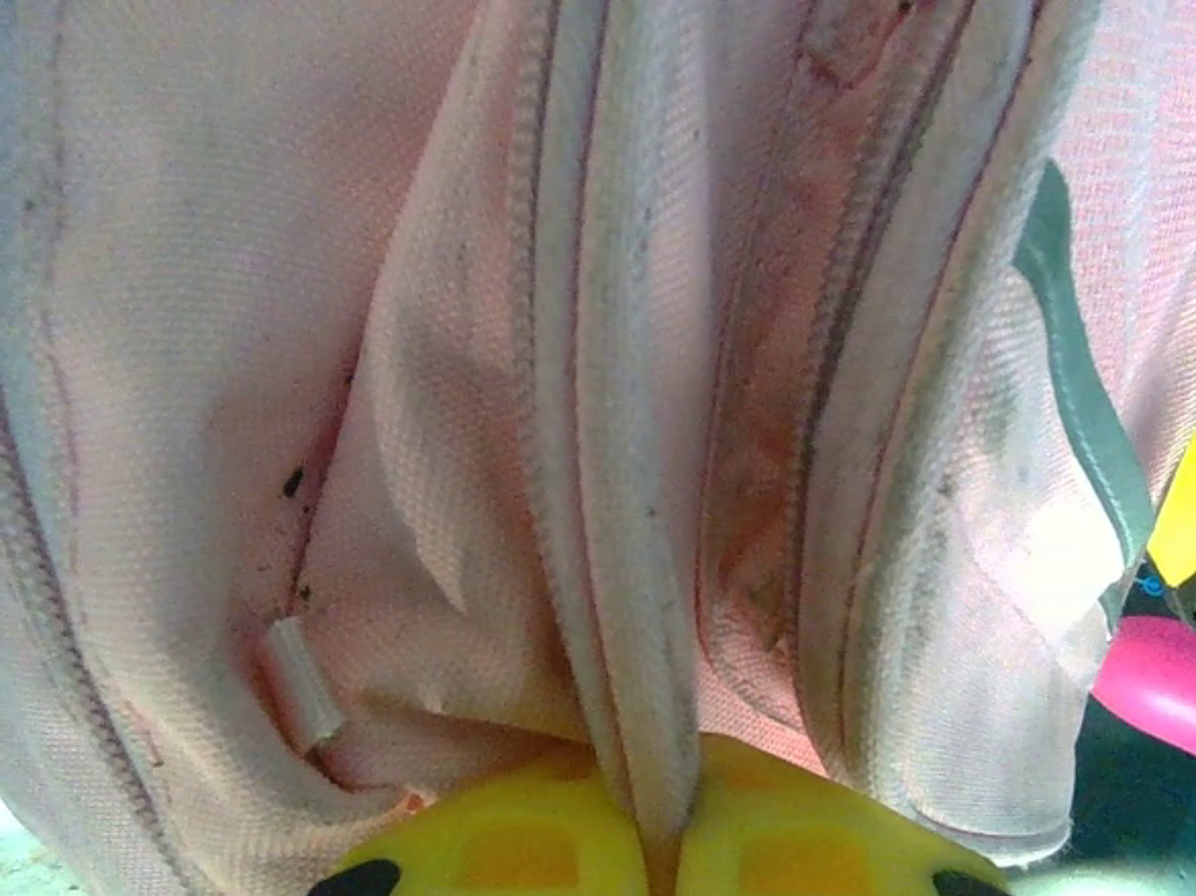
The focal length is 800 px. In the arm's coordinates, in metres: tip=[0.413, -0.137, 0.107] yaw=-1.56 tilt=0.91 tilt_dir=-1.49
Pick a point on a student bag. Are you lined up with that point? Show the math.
Student bag: at (633, 411)
Where the gripper would land if lowered vertically: (491, 680)
Gap right in the image ≈ -0.004 m
Gap up in the image ≈ 0.046 m
Image right, in the arm's axes = (cos(yaw), sin(yaw)) = (cos(-1.56), sin(-1.56)) = (0.011, -1.000)
Image up, in the arm's axes = (-sin(yaw), cos(yaw)) = (1.000, 0.011)
Move = gap right · image right + gap up · image up = -0.004 · (0.011, -1.000) + 0.046 · (1.000, 0.011) = (0.046, 0.005) m
New position = tip + move = (0.413, -0.137) + (0.046, 0.005) = (0.459, -0.132) m
Length of the move = √(0.046² + 0.005²) = 0.046 m
Lined up (within 0.02 m)? 0.046 ≥ 0.02, so no
